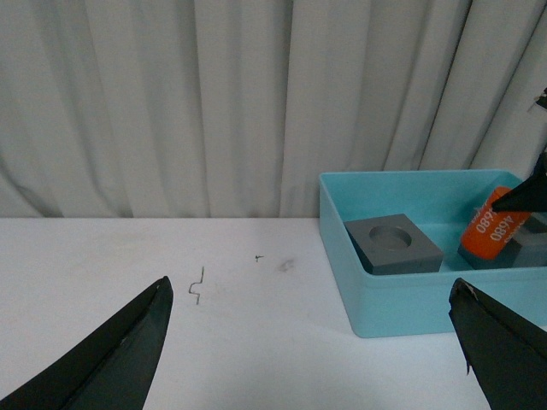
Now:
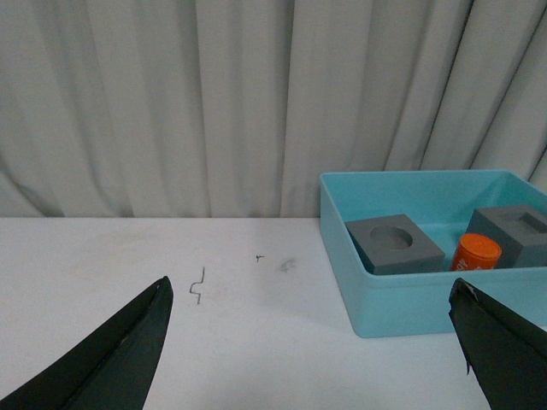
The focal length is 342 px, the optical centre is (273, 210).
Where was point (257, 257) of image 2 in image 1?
[256, 257]
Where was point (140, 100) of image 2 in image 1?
[139, 100]
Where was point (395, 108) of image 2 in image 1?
[394, 107]
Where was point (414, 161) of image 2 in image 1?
[413, 160]
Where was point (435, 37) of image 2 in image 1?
[434, 36]
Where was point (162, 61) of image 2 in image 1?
[161, 62]
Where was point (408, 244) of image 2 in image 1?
[407, 244]
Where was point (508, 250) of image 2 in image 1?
[507, 250]
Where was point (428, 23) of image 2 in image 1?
[427, 23]
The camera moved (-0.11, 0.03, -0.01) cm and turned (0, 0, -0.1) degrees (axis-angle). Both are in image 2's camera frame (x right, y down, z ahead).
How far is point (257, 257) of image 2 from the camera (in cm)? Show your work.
Match in image 1: (256, 257)
Lens distortion: small
Without the rotation = (256, 257) rotated by (0, 0, 0.1) degrees = (256, 257)
Shift in x = 256 - 257 = -1 px, too small to triangulate
Depth by eye ~ 51.2 cm
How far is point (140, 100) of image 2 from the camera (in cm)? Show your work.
Match in image 1: (139, 100)
Lens distortion: small
Without the rotation = (139, 100) rotated by (0, 0, 0.1) degrees = (139, 100)
Shift in x = 139 - 140 = -1 px, too small to triangulate
Depth by eye ~ 46.2 cm
